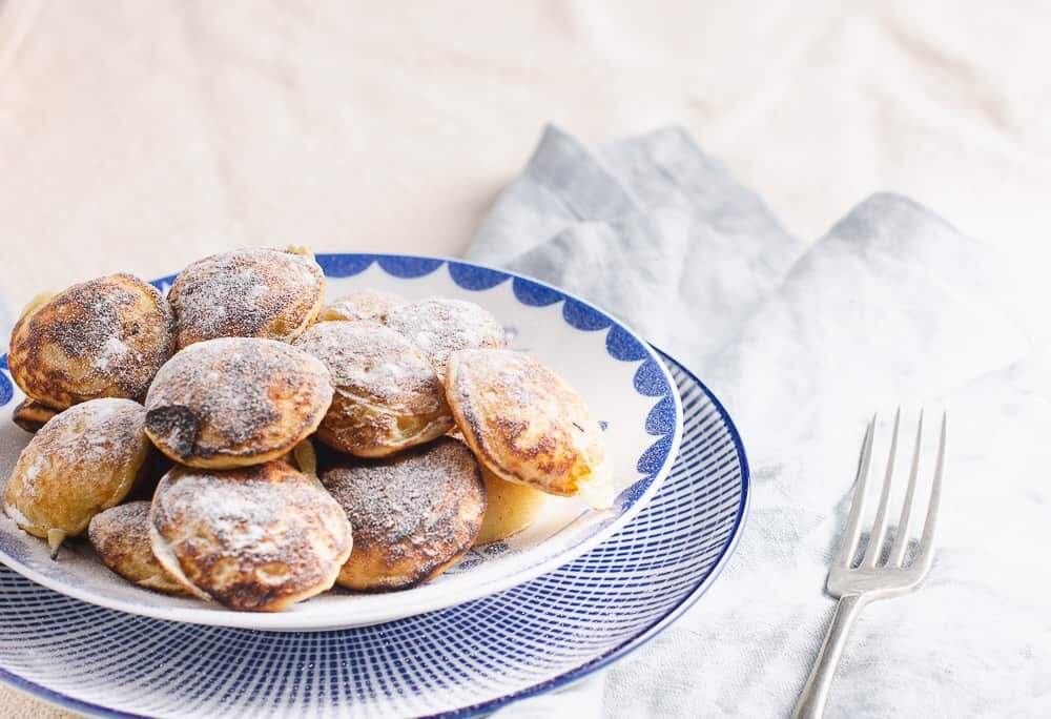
Q1. Looking at this photo, is the mini pancake at x=248, y=535 farther from the camera than the fork tine at x=932, y=510?
A1. No.

Q2. How far away from the viewer does the spot at x=229, y=498 sit? Roughly is fine. Answer in a sentence.
A2. The spot at x=229, y=498 has a depth from the camera of 359 mm.

Q3. What distance separates the spot at x=487, y=293 from the camera? Roughly is fine. Answer in a sentence.
A3. In this image, the depth of the spot at x=487, y=293 is roughly 509 mm.

Q4. Is distance camera to the spot at x=748, y=389 smaller than 280 mm?
A4. No.

Q5. What is the depth value of the spot at x=297, y=425? Roughly is fine. Answer in a sentence.
A5. The depth of the spot at x=297, y=425 is 366 mm.

Q6. What distance is there between the mini pancake at x=248, y=535 and the fork tine at x=932, y=510? Roughly is fine. Answer in a sentence.
A6. The Euclidean distance from the mini pancake at x=248, y=535 to the fork tine at x=932, y=510 measures 194 mm.

